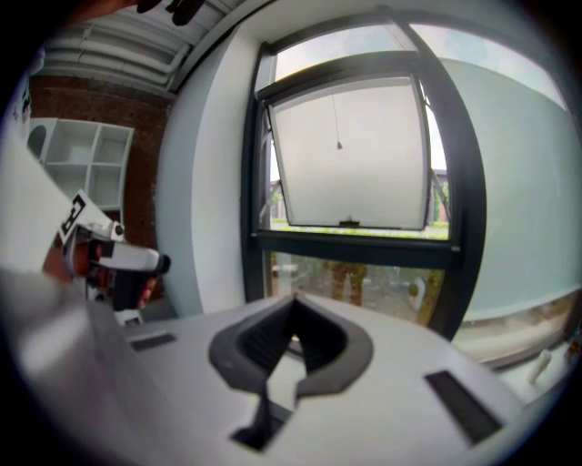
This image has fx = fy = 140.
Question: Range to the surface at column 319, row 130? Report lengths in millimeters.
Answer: 644

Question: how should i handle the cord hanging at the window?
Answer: pull it gently, straight down

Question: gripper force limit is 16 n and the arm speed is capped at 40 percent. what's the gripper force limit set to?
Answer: the gripper force limit is 16 n.

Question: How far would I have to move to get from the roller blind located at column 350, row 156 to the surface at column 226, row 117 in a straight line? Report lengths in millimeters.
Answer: 654

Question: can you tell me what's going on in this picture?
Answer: it's a fisheye view from a gripper in a room with a big dark-framed window, pale blinds, a white shelf unit by a brick wall and some robot-looking gear on the left.

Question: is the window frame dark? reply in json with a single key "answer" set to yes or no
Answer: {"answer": "yes"}

